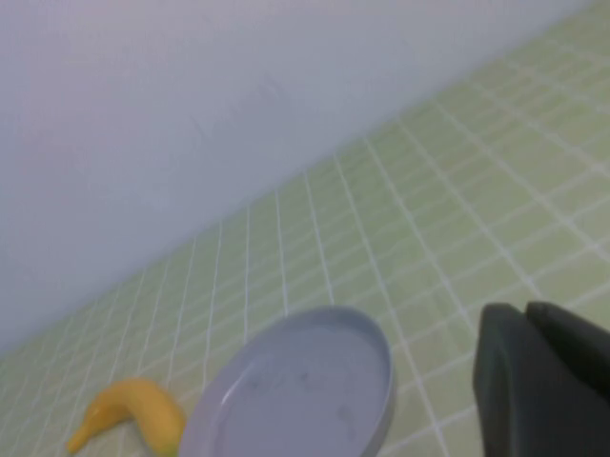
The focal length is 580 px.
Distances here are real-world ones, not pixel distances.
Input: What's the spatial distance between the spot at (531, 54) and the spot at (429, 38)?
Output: Roughly 12.3 cm.
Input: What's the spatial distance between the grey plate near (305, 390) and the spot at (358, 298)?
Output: Roughly 10.2 cm.
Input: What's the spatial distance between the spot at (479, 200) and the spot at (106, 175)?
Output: Roughly 49.4 cm.
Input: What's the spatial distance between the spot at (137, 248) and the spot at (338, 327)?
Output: Roughly 45.5 cm.
